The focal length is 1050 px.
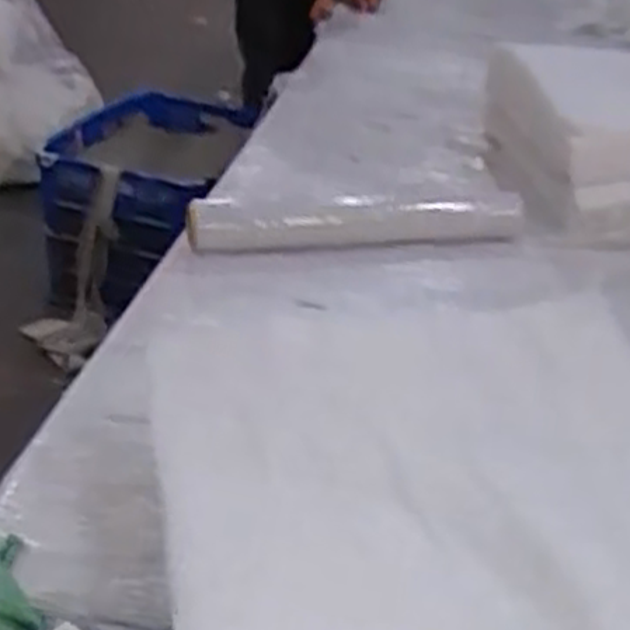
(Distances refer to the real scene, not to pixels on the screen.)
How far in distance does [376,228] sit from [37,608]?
880 mm

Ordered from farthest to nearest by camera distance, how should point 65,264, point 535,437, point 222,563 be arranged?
point 65,264 > point 535,437 > point 222,563

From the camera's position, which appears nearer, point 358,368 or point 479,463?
point 479,463

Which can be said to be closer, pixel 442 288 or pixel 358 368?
pixel 358 368

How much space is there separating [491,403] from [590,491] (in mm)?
155

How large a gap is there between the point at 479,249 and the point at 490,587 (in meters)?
0.899

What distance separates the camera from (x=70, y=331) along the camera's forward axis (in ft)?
8.270

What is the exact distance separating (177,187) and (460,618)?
6.094 ft

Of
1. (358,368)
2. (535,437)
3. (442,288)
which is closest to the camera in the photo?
(535,437)

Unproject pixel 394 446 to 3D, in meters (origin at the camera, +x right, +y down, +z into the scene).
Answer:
(0.073, 0.121, 0.954)

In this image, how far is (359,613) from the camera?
74.0cm

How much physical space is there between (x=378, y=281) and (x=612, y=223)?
0.388m

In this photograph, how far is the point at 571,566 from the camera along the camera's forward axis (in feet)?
2.634

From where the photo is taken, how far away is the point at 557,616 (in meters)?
0.751

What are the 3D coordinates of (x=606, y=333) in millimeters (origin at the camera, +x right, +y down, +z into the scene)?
(318, 20, 1126)

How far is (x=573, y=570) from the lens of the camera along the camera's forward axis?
0.799 metres

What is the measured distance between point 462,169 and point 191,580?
50.69 inches

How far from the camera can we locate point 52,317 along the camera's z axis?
8.526ft

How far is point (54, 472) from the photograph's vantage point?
41.33 inches

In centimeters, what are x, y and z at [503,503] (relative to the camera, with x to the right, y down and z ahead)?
(16.0, 16.0, 87.7)

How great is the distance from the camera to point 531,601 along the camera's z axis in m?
0.765

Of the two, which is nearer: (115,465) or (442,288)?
(115,465)

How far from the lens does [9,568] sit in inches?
35.87
